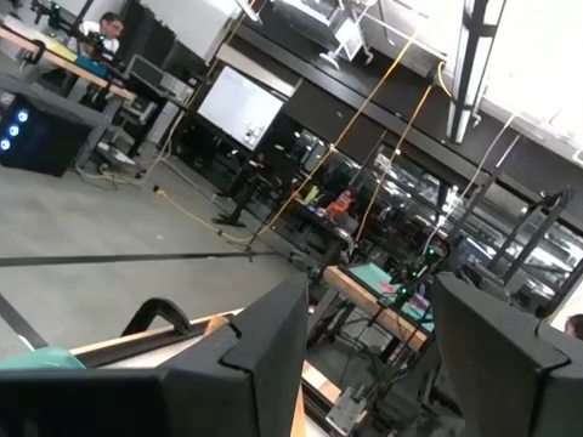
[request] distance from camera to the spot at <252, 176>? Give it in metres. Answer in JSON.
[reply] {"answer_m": 4.72}
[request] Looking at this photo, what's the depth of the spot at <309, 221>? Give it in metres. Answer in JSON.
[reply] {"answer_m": 4.57}
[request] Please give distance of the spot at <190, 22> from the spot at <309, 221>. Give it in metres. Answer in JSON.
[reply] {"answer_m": 2.84}
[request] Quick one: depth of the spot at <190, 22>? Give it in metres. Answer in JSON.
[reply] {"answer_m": 4.94}
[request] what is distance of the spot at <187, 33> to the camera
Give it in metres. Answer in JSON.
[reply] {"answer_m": 5.04}
